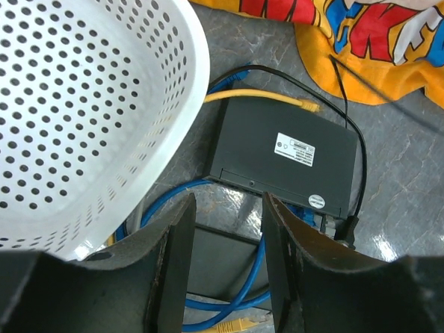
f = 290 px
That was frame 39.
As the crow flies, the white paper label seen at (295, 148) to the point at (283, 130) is 2.2 cm.
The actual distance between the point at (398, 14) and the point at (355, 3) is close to 5.6 cm.
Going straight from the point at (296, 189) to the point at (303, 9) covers 17.4 cm.
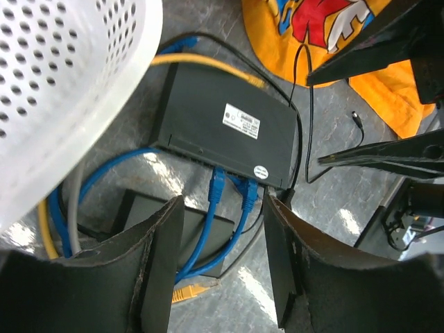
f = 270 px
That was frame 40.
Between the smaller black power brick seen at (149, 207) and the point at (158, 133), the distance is 6.3 cm.
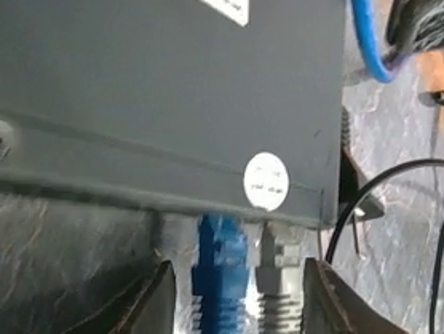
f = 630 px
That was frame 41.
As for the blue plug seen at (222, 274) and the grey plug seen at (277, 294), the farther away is the grey plug.
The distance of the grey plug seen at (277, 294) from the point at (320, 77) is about 6.1 cm.
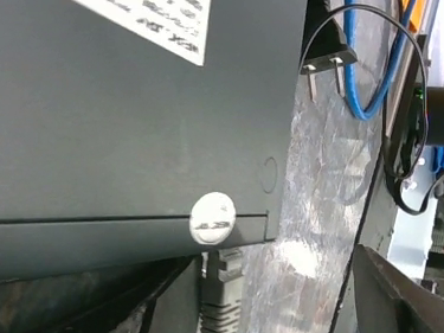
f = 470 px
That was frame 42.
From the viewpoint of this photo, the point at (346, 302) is 34.3 cm away.
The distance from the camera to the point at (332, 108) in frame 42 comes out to 26.6 cm.
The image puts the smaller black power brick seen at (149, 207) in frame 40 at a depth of 22.8 cm.
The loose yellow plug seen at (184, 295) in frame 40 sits 20.8 cm from the camera.
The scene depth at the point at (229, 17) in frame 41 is 13.5 cm.
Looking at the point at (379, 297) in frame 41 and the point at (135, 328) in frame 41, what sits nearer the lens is the point at (135, 328) in frame 41.
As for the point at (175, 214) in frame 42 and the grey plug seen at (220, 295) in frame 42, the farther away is the grey plug seen at (220, 295) in frame 42.
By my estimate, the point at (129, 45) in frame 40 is 18.5 cm from the camera.
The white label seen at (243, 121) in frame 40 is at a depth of 28.3 cm.
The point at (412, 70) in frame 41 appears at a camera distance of 32.4 cm.
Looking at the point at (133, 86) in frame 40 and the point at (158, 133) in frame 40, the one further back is the point at (158, 133) in frame 40.
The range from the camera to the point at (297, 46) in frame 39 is 33.0 cm.
